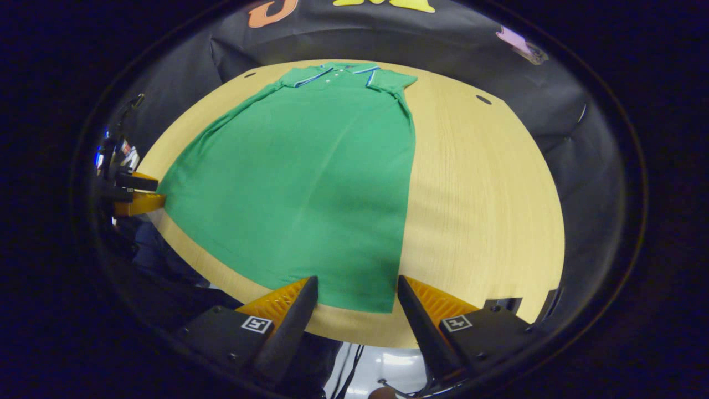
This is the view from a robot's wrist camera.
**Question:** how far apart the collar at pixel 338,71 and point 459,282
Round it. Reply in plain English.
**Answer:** The 3D distance between the collar at pixel 338,71 and point 459,282 comes to 22 inches.

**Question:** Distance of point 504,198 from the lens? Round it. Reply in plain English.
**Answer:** In this image, the depth of point 504,198 is roughly 7 inches.

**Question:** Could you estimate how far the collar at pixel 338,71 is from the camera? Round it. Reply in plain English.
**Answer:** Judging by eye, the collar at pixel 338,71 is 14 inches from the camera.

